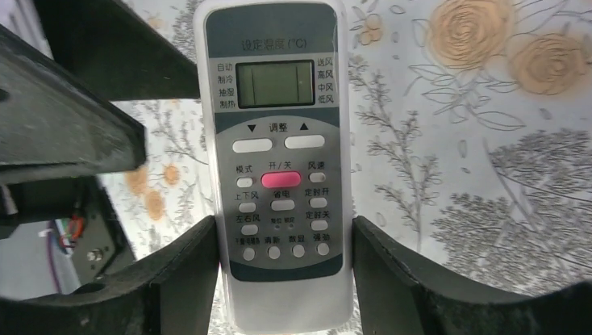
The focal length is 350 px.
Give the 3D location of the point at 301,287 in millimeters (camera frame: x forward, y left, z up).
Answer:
(133, -2, -46)

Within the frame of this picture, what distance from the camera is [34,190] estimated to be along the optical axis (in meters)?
0.34

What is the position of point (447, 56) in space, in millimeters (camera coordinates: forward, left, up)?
(184, -79, 57)

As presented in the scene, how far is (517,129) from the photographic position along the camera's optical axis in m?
0.17

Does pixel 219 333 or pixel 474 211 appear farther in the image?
pixel 219 333

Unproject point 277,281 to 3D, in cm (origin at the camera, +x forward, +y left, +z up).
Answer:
(13.2, 0.7, -4.4)

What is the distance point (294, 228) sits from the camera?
0.13m

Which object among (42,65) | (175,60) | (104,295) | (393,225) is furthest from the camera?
(393,225)

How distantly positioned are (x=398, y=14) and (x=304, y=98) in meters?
0.11

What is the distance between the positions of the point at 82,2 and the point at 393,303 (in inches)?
7.00

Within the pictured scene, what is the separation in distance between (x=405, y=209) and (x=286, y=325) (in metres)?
0.10

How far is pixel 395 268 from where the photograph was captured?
8.7 cm

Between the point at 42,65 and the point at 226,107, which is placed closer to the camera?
the point at 42,65

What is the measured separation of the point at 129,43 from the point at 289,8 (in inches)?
3.58

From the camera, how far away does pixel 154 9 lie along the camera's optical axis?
0.32 m

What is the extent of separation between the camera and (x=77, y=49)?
16.6cm

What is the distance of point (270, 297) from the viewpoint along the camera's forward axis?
0.13 m

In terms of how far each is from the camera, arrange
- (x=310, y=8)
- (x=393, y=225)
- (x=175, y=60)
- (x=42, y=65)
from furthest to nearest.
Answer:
(x=393, y=225)
(x=175, y=60)
(x=310, y=8)
(x=42, y=65)

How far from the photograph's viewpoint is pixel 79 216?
0.38 meters

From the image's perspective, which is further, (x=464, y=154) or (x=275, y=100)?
(x=464, y=154)

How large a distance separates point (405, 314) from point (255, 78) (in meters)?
0.09

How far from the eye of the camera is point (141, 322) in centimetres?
6.4

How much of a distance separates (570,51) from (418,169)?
84 mm
